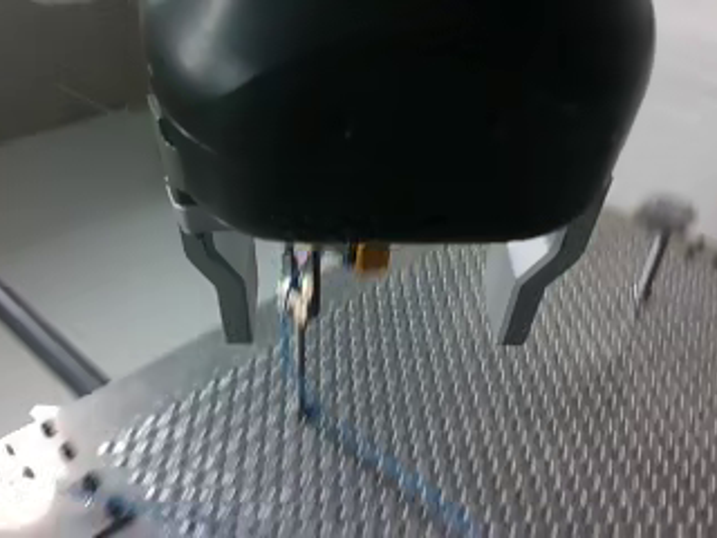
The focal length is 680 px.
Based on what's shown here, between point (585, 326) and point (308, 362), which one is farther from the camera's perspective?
point (585, 326)

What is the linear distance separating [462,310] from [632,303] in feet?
0.569

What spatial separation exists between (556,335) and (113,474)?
40.9 cm

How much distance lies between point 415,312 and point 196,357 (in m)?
0.215

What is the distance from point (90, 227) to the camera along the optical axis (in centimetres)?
208.3

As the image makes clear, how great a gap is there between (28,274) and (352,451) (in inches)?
64.01

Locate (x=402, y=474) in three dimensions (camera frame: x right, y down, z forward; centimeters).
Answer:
(3.2, 15.1, 50.0)

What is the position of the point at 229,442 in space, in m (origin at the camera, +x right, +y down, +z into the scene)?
(-0.098, 0.133, 0.514)

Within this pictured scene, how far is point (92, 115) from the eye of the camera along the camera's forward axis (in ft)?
9.033

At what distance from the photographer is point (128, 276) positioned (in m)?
1.879

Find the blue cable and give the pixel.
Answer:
[292,346]

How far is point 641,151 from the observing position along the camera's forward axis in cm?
89.1

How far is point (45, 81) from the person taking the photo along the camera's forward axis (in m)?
2.551

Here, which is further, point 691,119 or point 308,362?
point 691,119

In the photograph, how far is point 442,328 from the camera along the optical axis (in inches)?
25.55

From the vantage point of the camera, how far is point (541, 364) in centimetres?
61.4

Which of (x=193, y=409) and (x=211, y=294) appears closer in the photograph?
(x=193, y=409)

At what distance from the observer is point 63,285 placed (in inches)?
71.98
